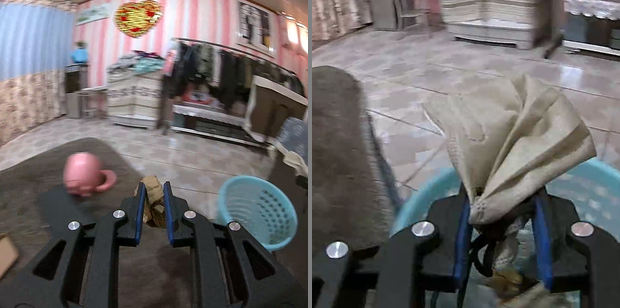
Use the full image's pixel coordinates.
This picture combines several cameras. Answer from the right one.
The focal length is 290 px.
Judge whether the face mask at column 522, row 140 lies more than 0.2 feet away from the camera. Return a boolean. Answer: True
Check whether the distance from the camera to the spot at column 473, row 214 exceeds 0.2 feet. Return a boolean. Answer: True
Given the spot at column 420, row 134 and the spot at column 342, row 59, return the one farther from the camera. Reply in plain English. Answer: The spot at column 342, row 59, by depth.
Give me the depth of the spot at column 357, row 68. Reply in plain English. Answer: It's about 6.3 feet away.
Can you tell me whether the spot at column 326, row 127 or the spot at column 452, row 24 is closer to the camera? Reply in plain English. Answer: The spot at column 326, row 127 is nearer the lens.
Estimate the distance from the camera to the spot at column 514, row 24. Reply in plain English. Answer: Around 5.8 feet.
